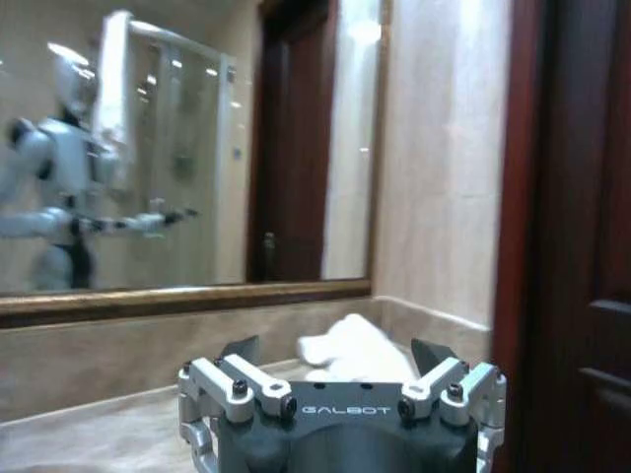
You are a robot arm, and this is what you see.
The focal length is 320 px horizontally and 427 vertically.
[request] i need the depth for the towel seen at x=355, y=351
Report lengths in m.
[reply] 0.853m.
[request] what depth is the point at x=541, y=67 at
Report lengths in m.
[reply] 0.817m.
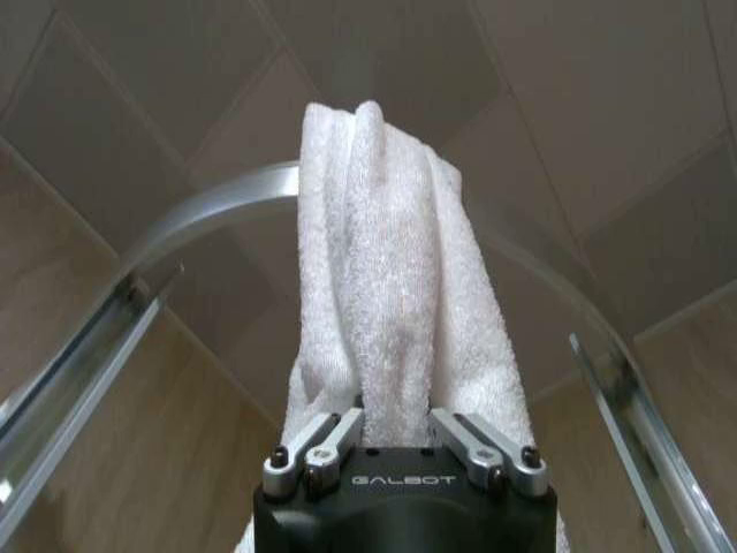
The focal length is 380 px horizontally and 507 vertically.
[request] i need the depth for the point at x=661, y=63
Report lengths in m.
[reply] 0.641m.
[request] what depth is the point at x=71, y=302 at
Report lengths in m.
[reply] 0.794m.
